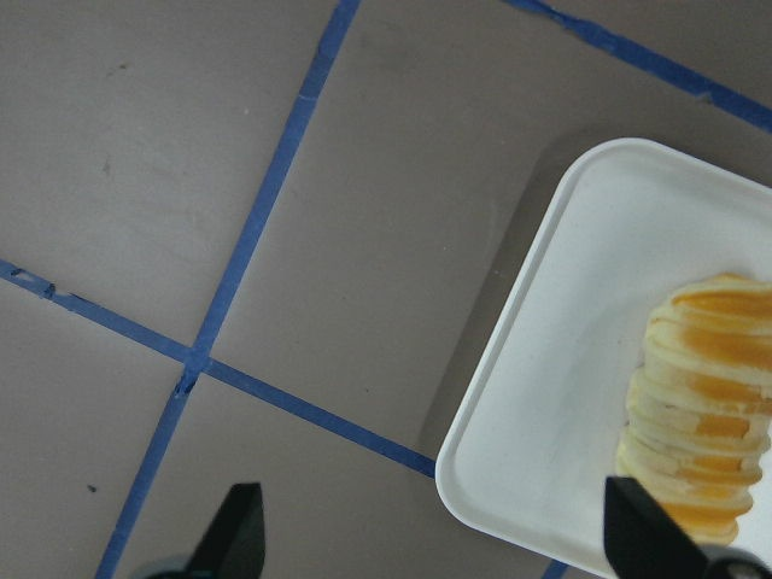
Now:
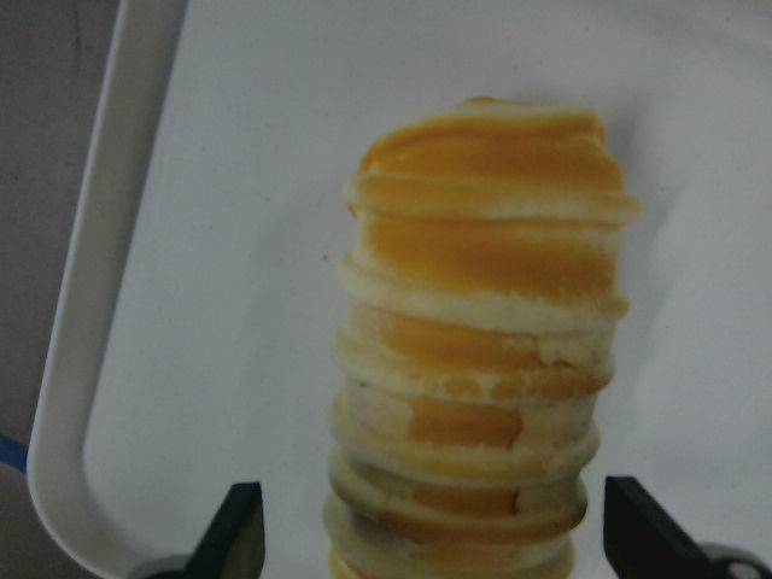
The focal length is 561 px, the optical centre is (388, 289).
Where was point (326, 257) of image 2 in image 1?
[619, 337]
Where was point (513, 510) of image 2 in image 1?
[738, 469]
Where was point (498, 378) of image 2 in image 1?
[745, 405]
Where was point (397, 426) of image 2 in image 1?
[695, 427]
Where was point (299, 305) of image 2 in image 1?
[599, 362]
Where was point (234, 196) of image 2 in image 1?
[573, 303]
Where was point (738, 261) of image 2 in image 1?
out of view
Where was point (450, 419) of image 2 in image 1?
[721, 423]
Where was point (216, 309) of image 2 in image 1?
[551, 362]
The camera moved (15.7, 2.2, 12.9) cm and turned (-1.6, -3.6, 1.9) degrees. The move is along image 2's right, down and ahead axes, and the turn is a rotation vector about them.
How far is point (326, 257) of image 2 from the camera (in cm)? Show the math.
Same point in image 1: (619, 337)
Lens distortion: small
Without the rotation = (619, 337) rotated by (1.6, 3.6, -1.9) degrees = (662, 314)
Parallax in x = 662 - 326 = 336 px
Pixels from centre = 662 - 388 = 274 px
Depth = (focal length * move right - pixels from centre * move ahead) / parallax = (561 * 15.7 - 274 * 12.9) / 336 = (8807.7 - 3534.6) / 336 = 5273.1 / 336 = 15.7 cm
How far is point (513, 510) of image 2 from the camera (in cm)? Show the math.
Same point in image 1: (738, 469)
Lens distortion: small
Without the rotation = (738, 469) rotated by (1.6, 3.6, -1.9) degrees = (792, 447)
Parallax in x = 792 - 513 = 279 px
Pixels from centre = 792 - 388 = 404 px
Depth = (focal length * move right - pixels from centre * move ahead) / parallax = (561 * 15.7 - 404 * 12.9) / 279 = (8807.7 - 5211.6) / 279 = 3596.1 / 279 = 12.9 cm
